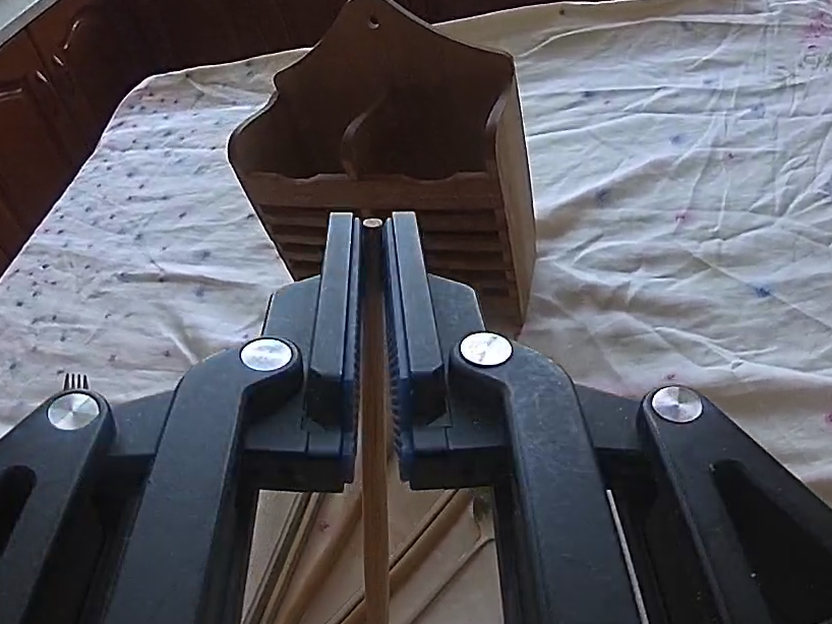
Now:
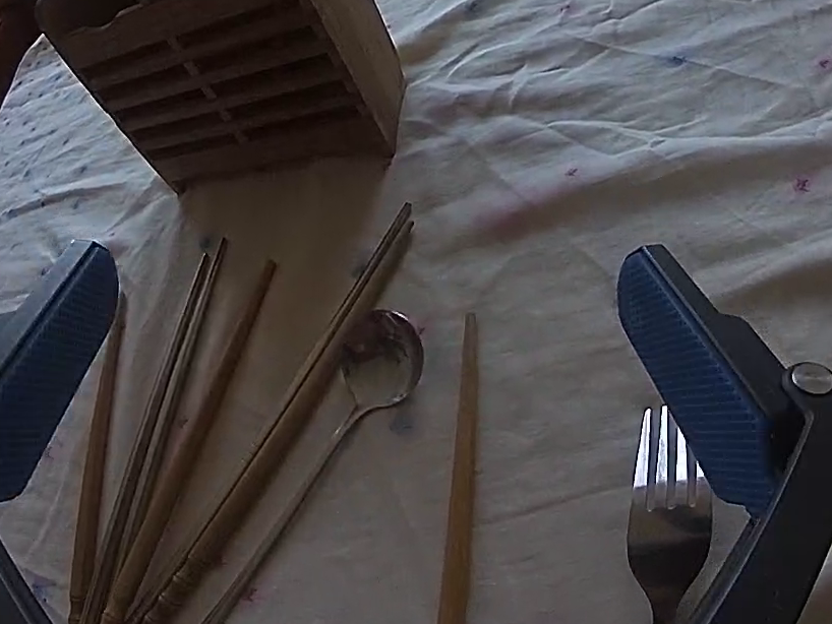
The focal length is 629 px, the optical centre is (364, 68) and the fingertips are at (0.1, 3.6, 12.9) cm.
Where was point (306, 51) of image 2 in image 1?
[485, 246]
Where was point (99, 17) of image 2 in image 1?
[293, 169]
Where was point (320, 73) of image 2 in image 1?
[489, 263]
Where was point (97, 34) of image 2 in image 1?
[291, 184]
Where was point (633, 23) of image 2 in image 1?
[734, 247]
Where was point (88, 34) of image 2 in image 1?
[282, 182]
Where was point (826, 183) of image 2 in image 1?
out of view
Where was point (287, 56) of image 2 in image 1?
[466, 245]
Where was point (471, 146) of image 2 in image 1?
[591, 335]
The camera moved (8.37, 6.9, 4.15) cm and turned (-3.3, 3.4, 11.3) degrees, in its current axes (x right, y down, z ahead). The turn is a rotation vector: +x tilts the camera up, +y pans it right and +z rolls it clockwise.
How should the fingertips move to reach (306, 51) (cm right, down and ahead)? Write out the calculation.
In image 1: (485, 246)
Lens distortion: small
With the camera's turn undone = (485, 246) rotated by (3.3, -3.4, -11.3) degrees = (474, 183)
Parallax in x = 474 − 306 = 168 px
Pixels from centre = 474 − 364 = 110 px
Depth = (focal length × move right − pixels from centre × move ahead) / parallax = (629 × 8.37 − 110 × 4.15) / 168 = (5264.73 − 456.5) / 168 = 4808.23 / 168 = 28.6 cm
Right of the camera = (x − centre x) × depth / focal length = (306 − 364) × 28.6 / 629 = -2.6 cm
Down from the camera = (y − centre y) × depth / focal length = (51 − 68) × 28.6 / 629 = -0.8 cm
Offset = (right, down, depth) − fingertips = (-2.6, -0.8, 28.6) − (0.1, 3.6, 12.9) = (-2.7, -4.4, 15.7) cm
Would the fingertips close on that exact spot? no
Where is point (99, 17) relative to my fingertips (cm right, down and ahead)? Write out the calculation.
In image 1: (293, 169)
Lens distortion: too large to triangulate
Depth ≈ 31.9 cm
Right of the camera ≈ -14.4 cm
Down from the camera ≈ -2.8 cm
Offset = (right, down, depth) − fingertips = (-14.4, -2.8, 31.9) − (0.1, 3.6, 12.9) = (-14.5, -6.4, 19.0) cm
Would the fingertips close on that exact spot? no
